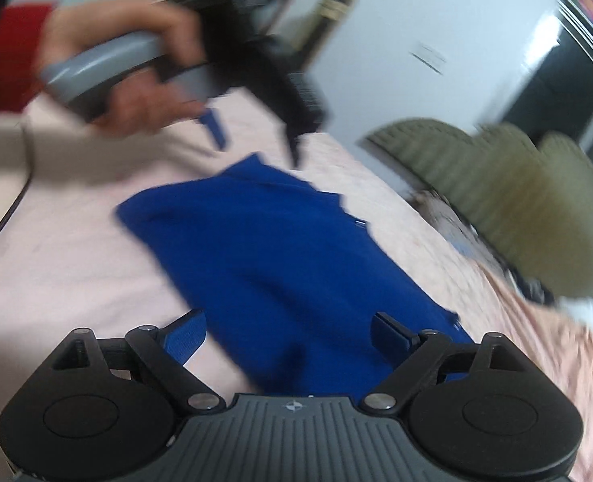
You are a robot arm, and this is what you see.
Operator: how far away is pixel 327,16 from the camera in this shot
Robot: About 96.0 cm.
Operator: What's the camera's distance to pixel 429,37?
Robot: It's 106.6 cm away.
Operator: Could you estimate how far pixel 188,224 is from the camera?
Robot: Approximately 21.3 cm.
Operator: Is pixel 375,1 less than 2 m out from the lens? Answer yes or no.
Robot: Yes.
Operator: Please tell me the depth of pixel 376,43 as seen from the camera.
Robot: 115.3 cm or so.
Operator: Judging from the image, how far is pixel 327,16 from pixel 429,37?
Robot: Approximately 51.0 cm.
